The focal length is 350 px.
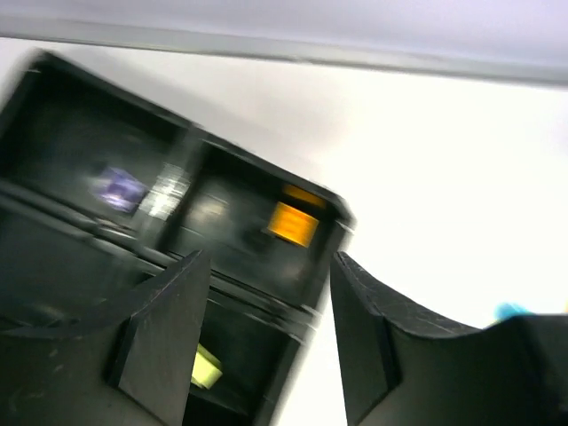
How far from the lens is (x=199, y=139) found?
29.9 centimetres

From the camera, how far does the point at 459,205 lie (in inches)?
16.95

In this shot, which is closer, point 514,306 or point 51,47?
point 51,47

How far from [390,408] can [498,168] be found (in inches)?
18.51

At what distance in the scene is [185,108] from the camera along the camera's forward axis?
38.0cm

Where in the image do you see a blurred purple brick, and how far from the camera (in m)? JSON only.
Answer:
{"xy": [118, 189], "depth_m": 0.349}

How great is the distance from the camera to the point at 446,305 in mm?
411

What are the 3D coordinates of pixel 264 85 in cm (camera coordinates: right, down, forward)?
(-1.9, -15.3, 40.0)

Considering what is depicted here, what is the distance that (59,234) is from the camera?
10.69 inches

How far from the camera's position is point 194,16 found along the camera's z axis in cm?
37.4

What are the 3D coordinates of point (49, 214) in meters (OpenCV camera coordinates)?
(-0.183, -0.003, 0.272)

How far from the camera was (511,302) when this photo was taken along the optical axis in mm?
429

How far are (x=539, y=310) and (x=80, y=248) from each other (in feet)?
1.78

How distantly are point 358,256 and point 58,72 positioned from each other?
34.3cm

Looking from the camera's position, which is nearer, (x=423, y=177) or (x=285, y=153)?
(x=285, y=153)

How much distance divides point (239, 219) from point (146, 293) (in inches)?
11.07

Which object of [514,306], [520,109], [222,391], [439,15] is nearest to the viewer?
[222,391]

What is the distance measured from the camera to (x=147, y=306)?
85mm
